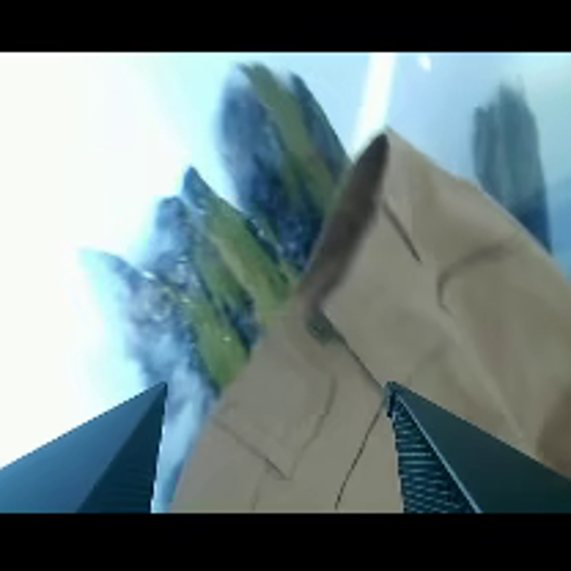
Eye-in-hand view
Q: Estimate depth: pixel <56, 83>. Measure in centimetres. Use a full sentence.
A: The estimated depth of pixel <56, 83> from the camera is 26.9 cm.
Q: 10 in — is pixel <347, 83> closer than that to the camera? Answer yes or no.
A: no
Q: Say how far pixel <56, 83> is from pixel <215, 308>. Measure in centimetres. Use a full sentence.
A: Going straight from pixel <56, 83> to pixel <215, 308> covers 11.9 cm.
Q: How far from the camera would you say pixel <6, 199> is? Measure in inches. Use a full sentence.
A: Pixel <6, 199> sits 9.7 in from the camera.
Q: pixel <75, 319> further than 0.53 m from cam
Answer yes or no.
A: no
